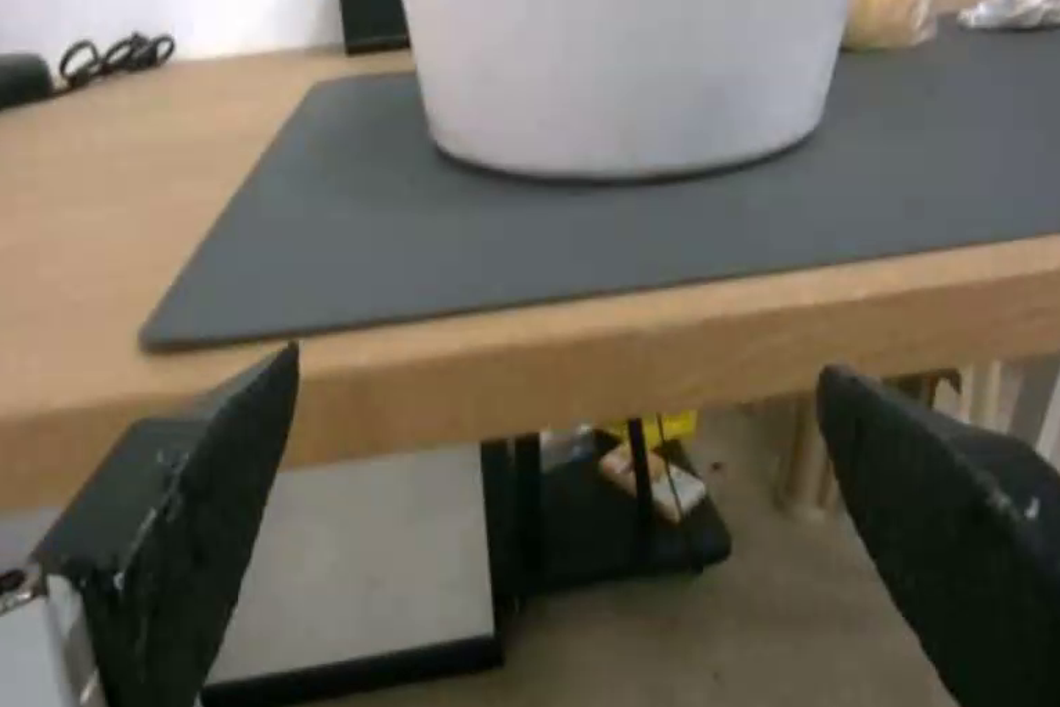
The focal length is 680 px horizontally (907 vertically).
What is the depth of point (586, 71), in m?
0.248
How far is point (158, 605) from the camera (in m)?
0.082
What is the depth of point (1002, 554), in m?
0.082
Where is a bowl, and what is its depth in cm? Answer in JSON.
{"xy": [627, 25], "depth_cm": 23.9}
